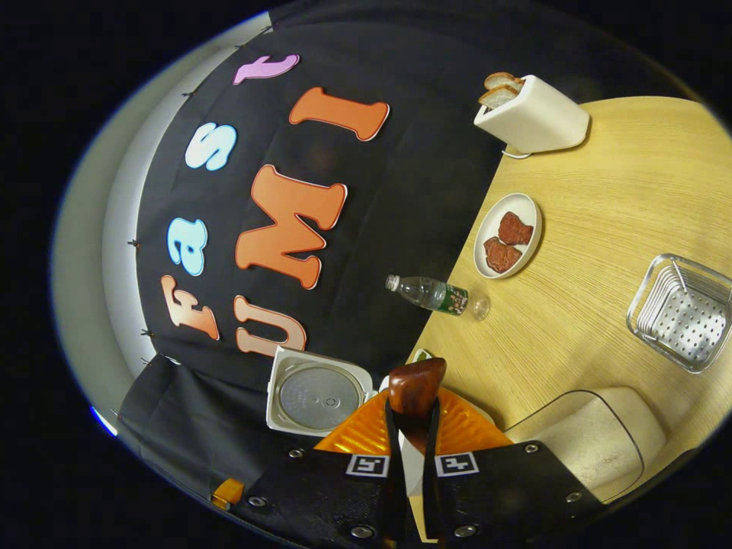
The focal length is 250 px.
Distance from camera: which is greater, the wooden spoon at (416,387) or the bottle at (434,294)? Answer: bottle
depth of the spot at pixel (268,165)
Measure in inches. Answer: 25.1
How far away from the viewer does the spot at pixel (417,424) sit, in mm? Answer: 90
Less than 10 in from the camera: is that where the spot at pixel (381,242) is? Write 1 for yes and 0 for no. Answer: 0
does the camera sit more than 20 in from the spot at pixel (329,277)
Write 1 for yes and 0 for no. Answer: 1
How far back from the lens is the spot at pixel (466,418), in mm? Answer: 80
